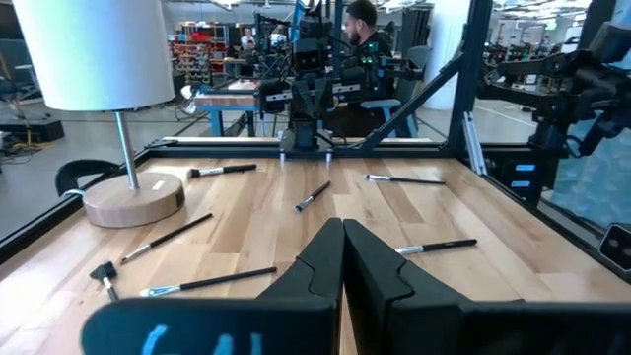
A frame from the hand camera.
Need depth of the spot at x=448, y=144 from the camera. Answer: 0.767 m
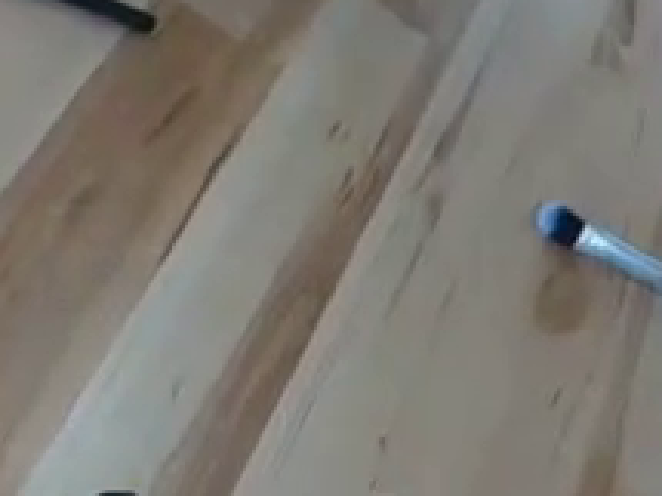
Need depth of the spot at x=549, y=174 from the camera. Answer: 0.343 m
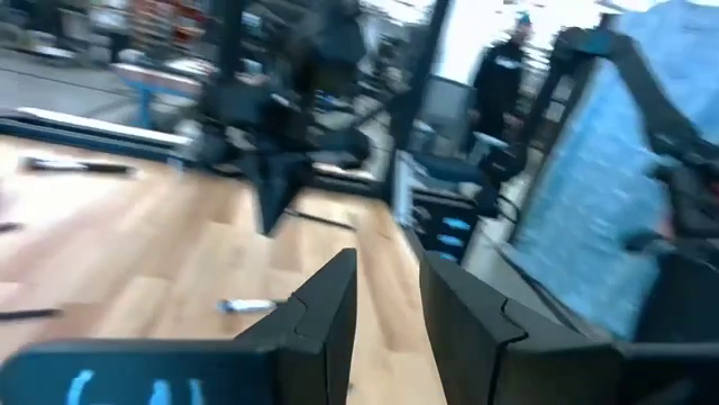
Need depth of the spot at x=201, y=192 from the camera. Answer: 0.612 m
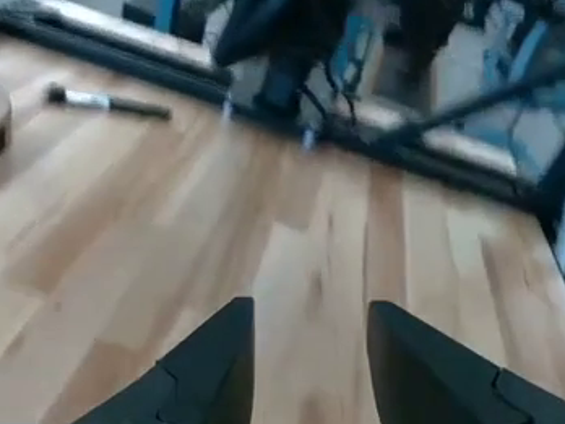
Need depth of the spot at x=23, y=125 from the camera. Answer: 0.519 m
